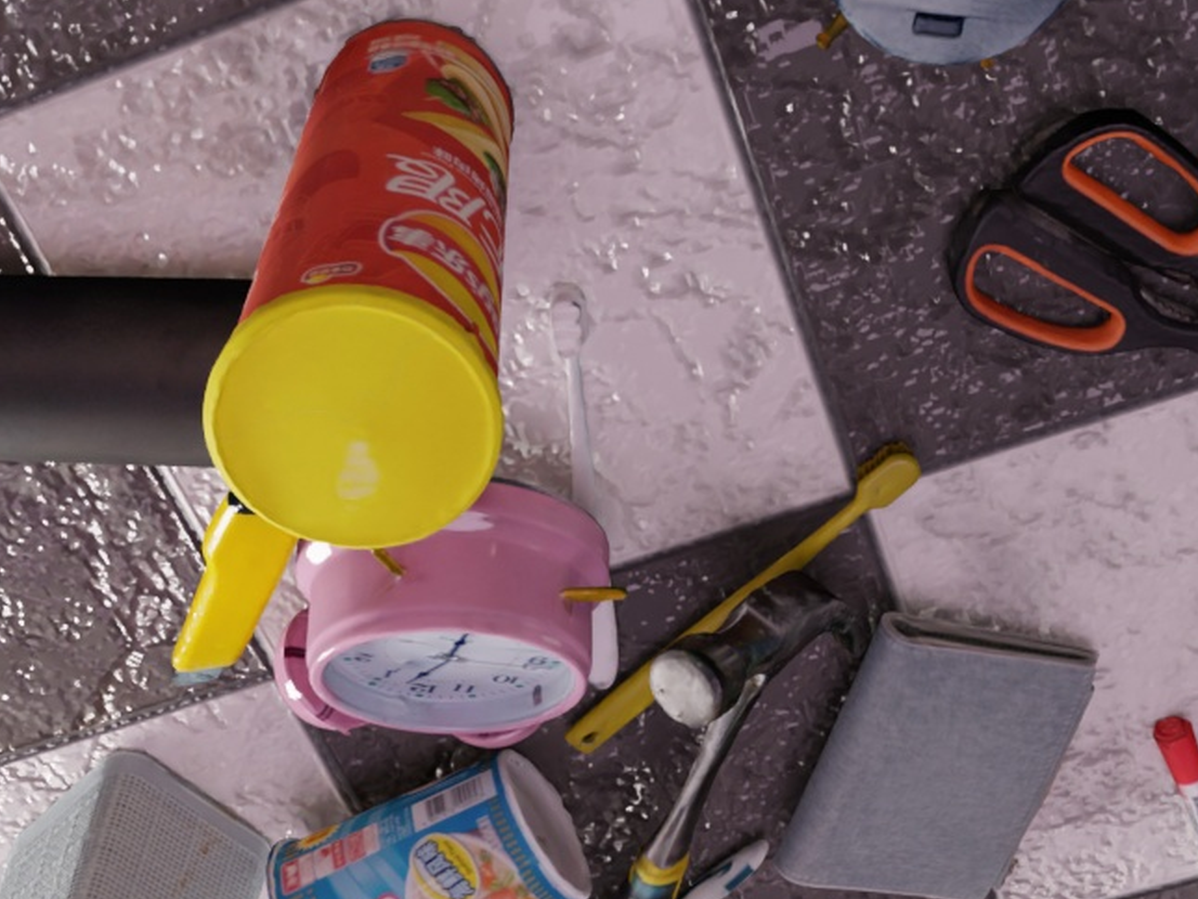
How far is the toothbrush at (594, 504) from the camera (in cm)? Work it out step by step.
Edge pixels: (571, 284), (612, 683)
Actual size across the view ≈ 15.5 cm
Size in the image = sqrt((612 - 571)^2 + (683 - 284)^2) = 401 px
Focal length ≈ 1700 px
Depth = focal length * actual size / size in the image = 1700 * 15.5 / 401 = 65.7 cm
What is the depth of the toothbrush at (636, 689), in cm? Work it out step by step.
Edge pixels: (580, 752), (914, 453)
Actual size across the view ≈ 17.9 cm
Size in the image = sqrt((914 - 580)^2 + (752 - 453)^2) = 448 px
Depth = focal length * actual size / size in the image = 1700 * 17.9 / 448 = 67.9 cm
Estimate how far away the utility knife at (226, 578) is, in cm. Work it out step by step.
Edge pixels: (259, 516), (182, 685)
Actual size across the view ≈ 7.0 cm
Size in the image = sqrt((259 - 182)^2 + (685 - 516)^2) = 186 px
Depth = focal length * actual size / size in the image = 1700 * 7.0 / 186 = 64.0 cm
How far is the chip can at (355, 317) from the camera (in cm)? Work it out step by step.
Edge pixels: (385, 21), (368, 550)
Actual size across the view ≈ 15.4 cm
Size in the image = sqrt((385 - 368)^2 + (550 - 21)^2) = 529 px
Depth = focal length * actual size / size in the image = 1700 * 15.4 / 529 = 49.5 cm
